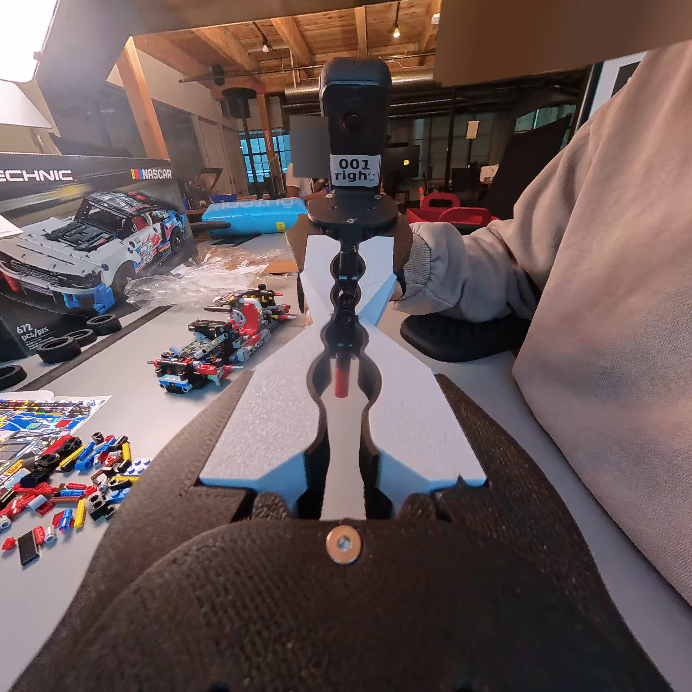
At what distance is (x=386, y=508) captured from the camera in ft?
0.660

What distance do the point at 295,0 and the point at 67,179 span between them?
423.5cm

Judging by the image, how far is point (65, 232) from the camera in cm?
45.7

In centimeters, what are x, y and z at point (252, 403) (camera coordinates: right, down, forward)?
(-2.7, 1.7, 8.4)

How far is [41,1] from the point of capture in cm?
38.3

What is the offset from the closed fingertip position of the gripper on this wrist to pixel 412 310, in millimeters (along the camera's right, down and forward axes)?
(86, -32, 225)

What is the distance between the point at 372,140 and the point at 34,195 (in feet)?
1.702

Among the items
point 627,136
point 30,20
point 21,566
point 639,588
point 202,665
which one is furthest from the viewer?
point 30,20

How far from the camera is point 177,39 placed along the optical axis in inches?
174.25

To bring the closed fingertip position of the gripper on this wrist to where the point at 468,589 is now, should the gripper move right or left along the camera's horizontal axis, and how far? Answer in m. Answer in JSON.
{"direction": "right", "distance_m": 0.019}

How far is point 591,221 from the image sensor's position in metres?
0.239

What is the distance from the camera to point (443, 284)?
0.344 meters

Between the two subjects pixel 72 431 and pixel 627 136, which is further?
pixel 72 431

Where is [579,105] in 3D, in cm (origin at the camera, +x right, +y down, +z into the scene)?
(47.9, -49.5, 59.6)

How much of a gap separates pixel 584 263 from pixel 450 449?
0.832ft

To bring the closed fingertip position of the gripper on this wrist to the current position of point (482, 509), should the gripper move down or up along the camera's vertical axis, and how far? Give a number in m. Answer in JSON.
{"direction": "down", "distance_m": 0.048}

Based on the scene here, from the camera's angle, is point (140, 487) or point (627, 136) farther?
point (627, 136)

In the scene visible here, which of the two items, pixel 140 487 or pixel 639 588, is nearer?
pixel 140 487

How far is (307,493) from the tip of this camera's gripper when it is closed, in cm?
14.1

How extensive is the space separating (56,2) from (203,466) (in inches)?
26.97

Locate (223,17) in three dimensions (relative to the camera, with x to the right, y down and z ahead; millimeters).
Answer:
(-1320, -3547, 3131)

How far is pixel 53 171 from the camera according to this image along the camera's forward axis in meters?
0.436

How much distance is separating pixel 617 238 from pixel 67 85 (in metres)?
0.810

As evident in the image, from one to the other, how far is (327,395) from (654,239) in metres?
0.279

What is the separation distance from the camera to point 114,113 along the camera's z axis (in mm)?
3645

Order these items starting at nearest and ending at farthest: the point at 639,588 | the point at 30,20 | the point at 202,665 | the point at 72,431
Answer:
the point at 202,665 → the point at 639,588 → the point at 72,431 → the point at 30,20

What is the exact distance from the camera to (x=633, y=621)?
0.476 feet
